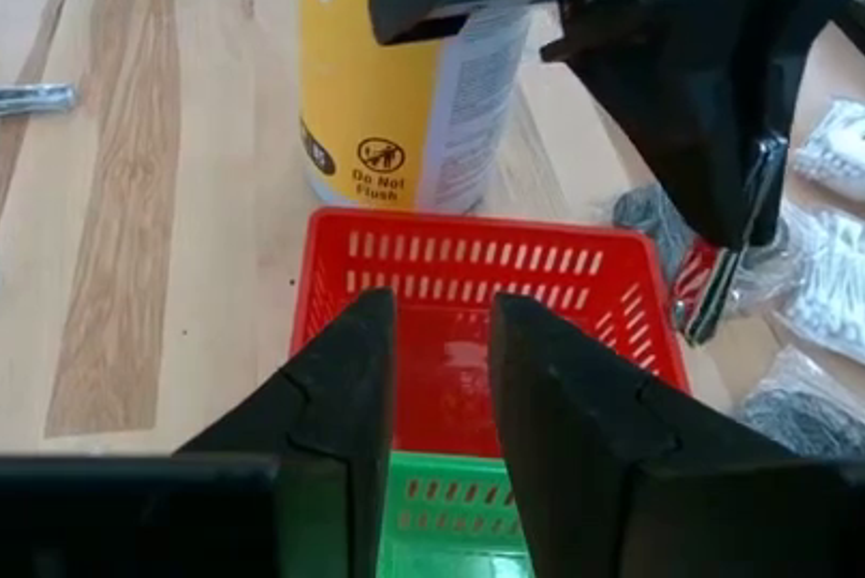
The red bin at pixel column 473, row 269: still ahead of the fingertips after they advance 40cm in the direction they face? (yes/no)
no
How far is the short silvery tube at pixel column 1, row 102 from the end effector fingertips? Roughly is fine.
about 39cm
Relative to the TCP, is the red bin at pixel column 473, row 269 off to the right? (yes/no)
yes
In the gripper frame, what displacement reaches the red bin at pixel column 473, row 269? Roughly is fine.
right by 3cm, down by 9cm, forward by 20cm
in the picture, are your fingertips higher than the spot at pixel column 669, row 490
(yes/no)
yes
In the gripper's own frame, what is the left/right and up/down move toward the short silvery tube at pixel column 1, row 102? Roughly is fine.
left by 23cm, down by 4cm
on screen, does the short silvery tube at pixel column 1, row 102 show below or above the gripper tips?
above
